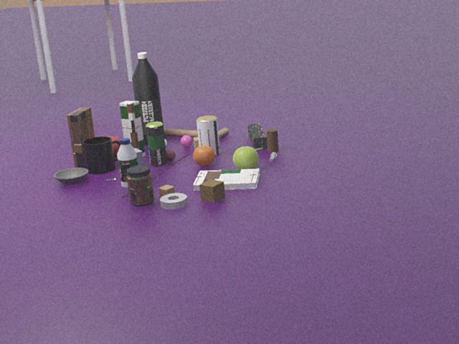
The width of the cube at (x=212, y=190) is 7 centimeters.
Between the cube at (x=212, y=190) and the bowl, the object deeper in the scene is the bowl.
